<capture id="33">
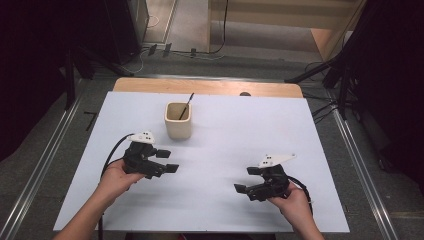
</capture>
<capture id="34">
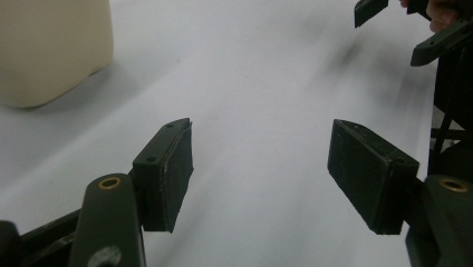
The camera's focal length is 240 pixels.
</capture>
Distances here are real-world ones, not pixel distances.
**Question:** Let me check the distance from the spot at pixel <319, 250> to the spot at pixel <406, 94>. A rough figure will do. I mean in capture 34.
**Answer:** 24 cm.

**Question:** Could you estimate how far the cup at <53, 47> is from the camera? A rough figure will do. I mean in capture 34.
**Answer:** 13 cm.

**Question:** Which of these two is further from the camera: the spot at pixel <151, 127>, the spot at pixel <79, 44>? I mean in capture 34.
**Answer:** The spot at pixel <151, 127>.

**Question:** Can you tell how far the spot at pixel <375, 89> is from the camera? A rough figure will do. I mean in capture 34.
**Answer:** 29 cm.

